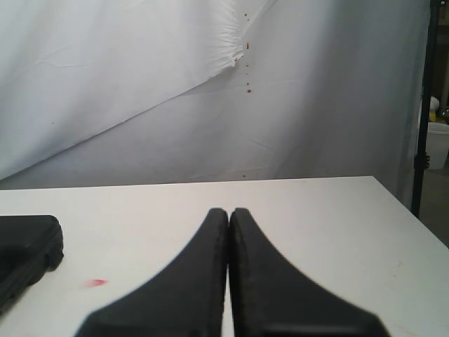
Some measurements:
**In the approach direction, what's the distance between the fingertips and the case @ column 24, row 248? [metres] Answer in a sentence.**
In the gripper's forward direction, the gap from the tips to the case @ column 24, row 248 measures 0.261m.

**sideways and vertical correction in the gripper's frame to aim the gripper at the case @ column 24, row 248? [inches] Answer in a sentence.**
The in-plane displacement from the gripper axis to the case @ column 24, row 248 amounts to 9.5in left and 7.2in down.

